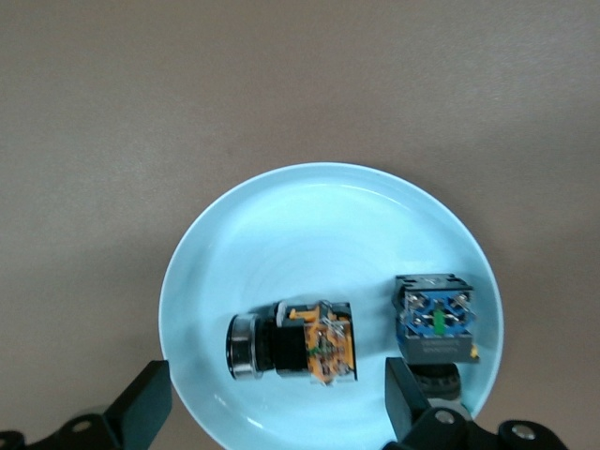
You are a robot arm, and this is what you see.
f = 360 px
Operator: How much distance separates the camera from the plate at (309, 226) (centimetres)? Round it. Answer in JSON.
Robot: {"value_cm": 20}
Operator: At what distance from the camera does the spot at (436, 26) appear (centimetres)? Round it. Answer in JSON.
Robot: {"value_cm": 18}
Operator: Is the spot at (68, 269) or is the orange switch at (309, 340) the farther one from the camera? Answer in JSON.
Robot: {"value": "spot at (68, 269)"}
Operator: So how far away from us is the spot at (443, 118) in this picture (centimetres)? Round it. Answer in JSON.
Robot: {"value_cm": 19}
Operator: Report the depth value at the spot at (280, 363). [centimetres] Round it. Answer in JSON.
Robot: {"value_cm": 19}
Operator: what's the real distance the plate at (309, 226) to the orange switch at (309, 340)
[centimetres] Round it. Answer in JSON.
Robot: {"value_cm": 6}
